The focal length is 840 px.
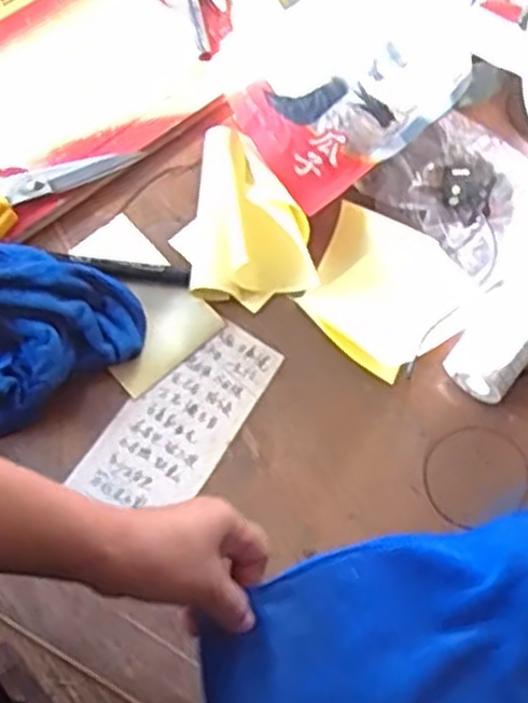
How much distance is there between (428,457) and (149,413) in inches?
7.90

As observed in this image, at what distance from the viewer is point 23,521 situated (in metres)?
0.406

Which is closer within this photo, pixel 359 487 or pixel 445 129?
pixel 359 487

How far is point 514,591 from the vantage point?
0.528 meters

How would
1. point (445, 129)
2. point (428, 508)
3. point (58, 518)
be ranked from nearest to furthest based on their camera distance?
1. point (58, 518)
2. point (428, 508)
3. point (445, 129)

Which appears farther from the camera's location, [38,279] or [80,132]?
[80,132]

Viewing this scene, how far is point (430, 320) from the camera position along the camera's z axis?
58.1 cm

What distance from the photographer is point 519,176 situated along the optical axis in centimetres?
64.2

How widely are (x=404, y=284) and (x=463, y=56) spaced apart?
169mm

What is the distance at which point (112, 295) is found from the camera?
61.0 centimetres

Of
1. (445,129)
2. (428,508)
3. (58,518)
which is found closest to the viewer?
(58,518)

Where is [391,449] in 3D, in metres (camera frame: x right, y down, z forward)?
(0.090, 0.069, 0.583)

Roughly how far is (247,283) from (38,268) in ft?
0.485

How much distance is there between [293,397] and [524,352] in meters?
0.165

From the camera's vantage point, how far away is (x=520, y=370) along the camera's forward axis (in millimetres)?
576

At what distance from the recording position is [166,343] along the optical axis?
624 millimetres

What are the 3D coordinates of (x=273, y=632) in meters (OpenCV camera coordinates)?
(0.006, 0.171, 0.504)

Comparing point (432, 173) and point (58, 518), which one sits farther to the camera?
point (432, 173)

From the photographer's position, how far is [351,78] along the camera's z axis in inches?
23.72

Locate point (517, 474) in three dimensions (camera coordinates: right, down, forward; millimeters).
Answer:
(175, 85, 568)

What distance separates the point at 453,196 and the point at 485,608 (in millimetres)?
302

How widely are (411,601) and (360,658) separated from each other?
1.92 inches

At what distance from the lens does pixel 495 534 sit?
0.552m
